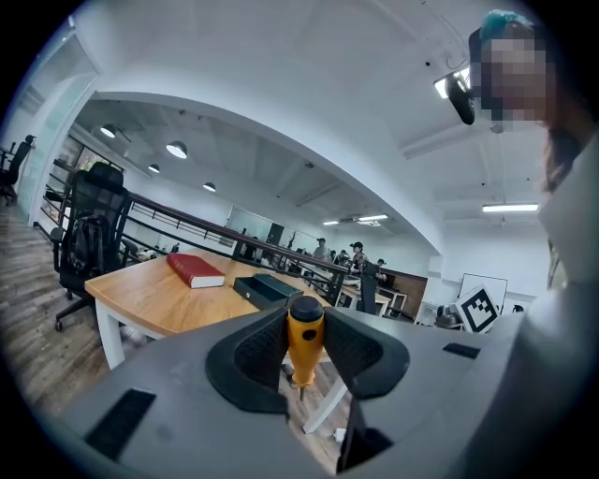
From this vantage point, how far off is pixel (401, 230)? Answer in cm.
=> 477.6 centimetres or so.
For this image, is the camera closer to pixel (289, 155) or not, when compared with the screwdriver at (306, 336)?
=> nope
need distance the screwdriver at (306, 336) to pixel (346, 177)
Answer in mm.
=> It comes to 1999 millimetres.
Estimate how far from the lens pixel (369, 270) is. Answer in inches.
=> It's roughly 57.7 inches from the lens.
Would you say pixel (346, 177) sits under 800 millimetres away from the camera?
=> nope
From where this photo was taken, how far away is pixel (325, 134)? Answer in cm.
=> About 159.5 centimetres from the camera.
